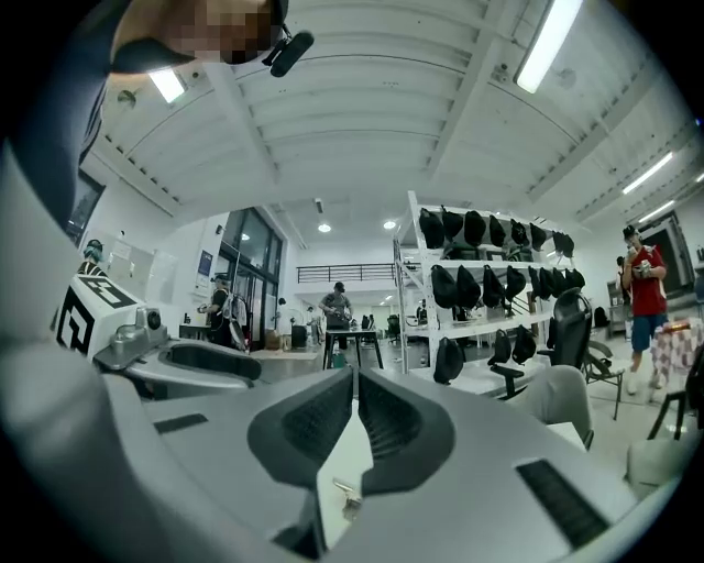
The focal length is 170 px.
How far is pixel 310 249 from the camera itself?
6236mm

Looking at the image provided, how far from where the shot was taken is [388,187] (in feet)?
6.097

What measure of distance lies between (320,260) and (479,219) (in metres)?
5.656

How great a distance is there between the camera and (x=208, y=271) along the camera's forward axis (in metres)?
2.612

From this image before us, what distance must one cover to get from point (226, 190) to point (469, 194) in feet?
11.517

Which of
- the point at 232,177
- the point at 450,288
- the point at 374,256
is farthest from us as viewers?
the point at 374,256

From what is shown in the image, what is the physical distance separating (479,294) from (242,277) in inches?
200.77

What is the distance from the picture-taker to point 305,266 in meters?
6.092

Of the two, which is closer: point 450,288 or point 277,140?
point 450,288

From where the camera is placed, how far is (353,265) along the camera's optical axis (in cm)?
612.0

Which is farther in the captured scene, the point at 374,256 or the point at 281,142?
the point at 374,256

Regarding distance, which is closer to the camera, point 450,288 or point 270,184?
point 450,288

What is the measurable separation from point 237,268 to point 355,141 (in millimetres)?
4074

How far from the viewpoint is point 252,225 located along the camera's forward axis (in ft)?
14.952

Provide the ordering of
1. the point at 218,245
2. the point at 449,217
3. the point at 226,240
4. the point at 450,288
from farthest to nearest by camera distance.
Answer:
1. the point at 226,240
2. the point at 218,245
3. the point at 449,217
4. the point at 450,288

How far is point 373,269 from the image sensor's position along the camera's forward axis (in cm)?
613.8

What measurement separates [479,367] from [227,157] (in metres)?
3.319

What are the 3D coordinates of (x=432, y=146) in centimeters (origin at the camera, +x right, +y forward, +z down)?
(86.5, 145.1, -152.5)

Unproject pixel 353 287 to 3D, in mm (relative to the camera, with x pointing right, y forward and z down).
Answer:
(-71, 6020, 179)

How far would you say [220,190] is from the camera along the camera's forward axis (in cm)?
180.0

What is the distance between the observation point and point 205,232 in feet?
8.157

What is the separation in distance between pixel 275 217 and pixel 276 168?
4.057 meters

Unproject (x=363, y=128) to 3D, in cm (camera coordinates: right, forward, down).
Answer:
(7.8, 129.0, -153.4)
